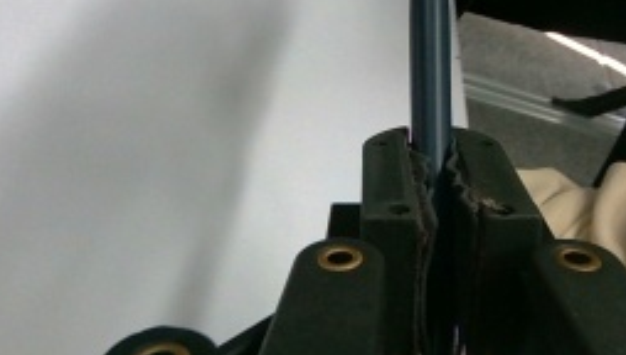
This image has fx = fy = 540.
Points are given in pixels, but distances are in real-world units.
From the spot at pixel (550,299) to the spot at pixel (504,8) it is 135.2 cm.
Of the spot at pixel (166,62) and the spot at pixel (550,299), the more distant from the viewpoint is the spot at pixel (166,62).
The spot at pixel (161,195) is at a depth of 22.4 cm.
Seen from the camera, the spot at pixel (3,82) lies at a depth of 24.9 cm.
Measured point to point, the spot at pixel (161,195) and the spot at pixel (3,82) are 9.2 cm apart.
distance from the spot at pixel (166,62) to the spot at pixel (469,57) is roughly 126.6 cm
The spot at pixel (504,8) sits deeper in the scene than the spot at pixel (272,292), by 106.1 cm.
